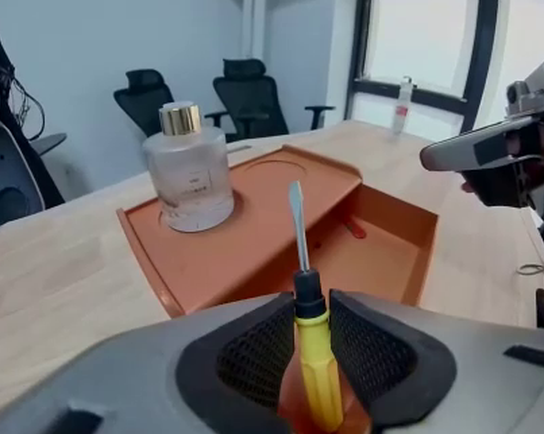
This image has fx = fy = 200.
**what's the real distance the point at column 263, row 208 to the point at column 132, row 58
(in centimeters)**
around 193.5cm

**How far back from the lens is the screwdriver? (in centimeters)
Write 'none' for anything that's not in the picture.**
around 10.2cm

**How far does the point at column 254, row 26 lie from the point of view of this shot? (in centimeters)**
around 122.6cm

